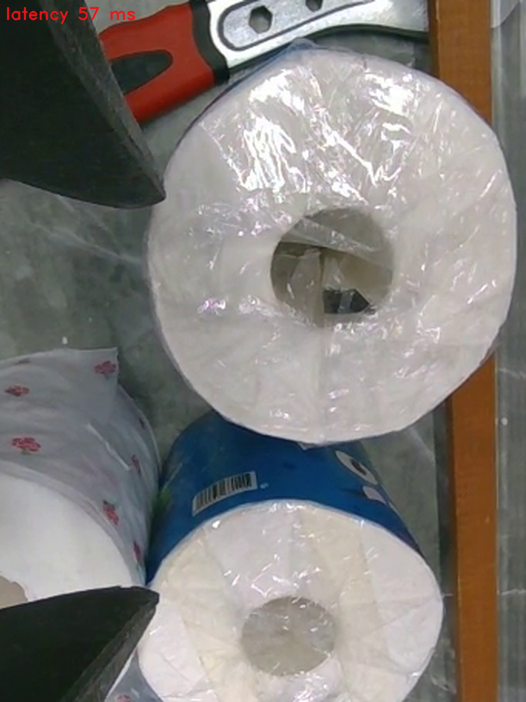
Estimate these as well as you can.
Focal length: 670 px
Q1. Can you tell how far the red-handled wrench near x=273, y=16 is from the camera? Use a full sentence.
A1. The image puts the red-handled wrench near x=273, y=16 at a depth of 26 cm.

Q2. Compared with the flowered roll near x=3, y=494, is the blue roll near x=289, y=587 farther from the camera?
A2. yes

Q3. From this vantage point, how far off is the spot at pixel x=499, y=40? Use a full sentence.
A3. From where the picture was taken, the spot at pixel x=499, y=40 is about 28 cm away.

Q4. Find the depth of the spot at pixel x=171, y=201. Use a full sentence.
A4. The distance between the lens and the spot at pixel x=171, y=201 is 18 cm.

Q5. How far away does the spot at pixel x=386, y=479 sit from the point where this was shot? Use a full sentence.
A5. The distance from the camera to the spot at pixel x=386, y=479 is 33 cm.

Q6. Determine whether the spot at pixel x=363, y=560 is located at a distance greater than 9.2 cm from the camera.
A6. yes

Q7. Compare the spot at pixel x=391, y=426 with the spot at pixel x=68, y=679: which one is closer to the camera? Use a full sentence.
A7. In the comparison between the spot at pixel x=391, y=426 and the spot at pixel x=68, y=679, the closer to the camera is the spot at pixel x=68, y=679.

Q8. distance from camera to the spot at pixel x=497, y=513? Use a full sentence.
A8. The camera is separated from the spot at pixel x=497, y=513 by 34 cm.

